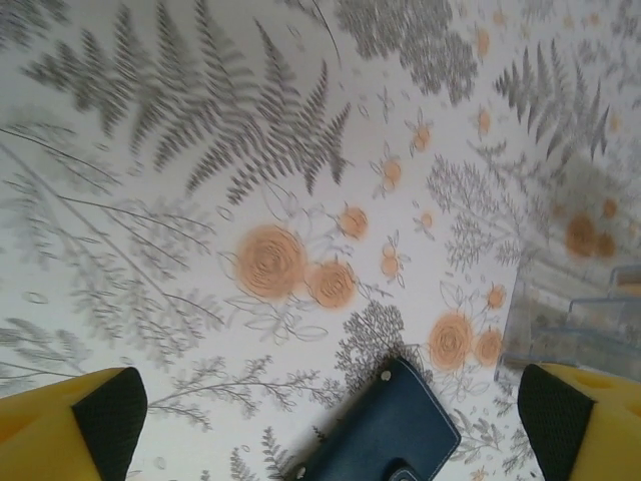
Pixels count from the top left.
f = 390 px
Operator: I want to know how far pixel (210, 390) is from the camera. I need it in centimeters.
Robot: 20.1 centimetres
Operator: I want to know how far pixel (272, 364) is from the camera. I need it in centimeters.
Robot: 21.6 centimetres
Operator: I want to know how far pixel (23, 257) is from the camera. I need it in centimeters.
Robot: 16.4 centimetres
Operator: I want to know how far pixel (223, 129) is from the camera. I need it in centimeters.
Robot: 20.1 centimetres
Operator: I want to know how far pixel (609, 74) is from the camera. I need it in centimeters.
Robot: 36.4 centimetres
